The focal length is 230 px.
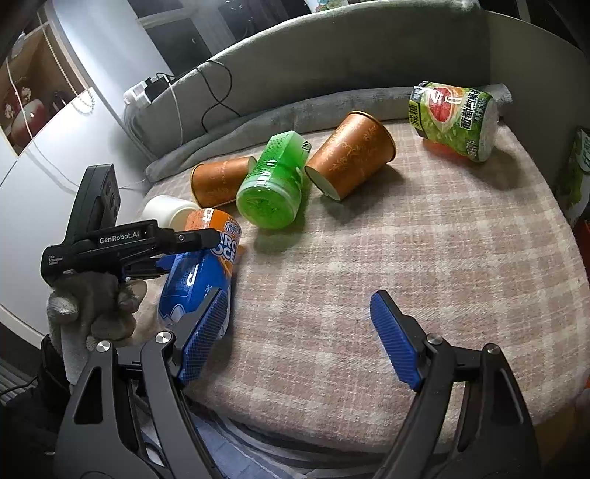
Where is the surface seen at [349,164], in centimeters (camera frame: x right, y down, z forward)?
(5.0, -6.5, 20.7)

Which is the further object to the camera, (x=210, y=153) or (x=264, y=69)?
(x=210, y=153)

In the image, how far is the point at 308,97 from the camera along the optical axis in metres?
0.35

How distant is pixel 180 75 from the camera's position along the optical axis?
0.37 metres

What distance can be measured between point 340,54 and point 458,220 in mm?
300

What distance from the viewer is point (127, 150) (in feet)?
1.67

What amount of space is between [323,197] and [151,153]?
1.898ft

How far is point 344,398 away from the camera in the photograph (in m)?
0.13

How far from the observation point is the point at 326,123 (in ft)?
1.11

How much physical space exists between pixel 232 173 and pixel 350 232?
164mm

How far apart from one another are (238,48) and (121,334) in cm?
44.2

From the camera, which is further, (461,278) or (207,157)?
(207,157)

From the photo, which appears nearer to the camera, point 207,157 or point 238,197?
point 238,197

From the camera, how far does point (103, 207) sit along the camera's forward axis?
0.15m

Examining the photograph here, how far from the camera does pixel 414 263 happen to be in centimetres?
16.7

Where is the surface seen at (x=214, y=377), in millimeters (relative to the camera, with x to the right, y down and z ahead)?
(-75, 133, 168)

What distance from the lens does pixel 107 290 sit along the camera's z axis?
0.14 meters

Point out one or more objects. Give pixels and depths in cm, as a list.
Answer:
- grey padded backrest [332,51]: 27.0 cm
- grapefruit-print cup [455,120]: 16.7 cm
- white power strip [138,94]: 38.3 cm
- round cushion [405,235]: 18.6 cm
